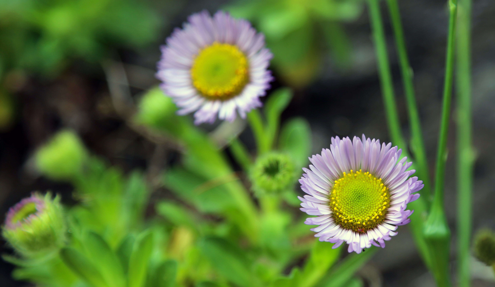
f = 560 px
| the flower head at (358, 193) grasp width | 1.0 inches |
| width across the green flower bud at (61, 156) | 0.6 inches |
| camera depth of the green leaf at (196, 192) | 7.1 inches |
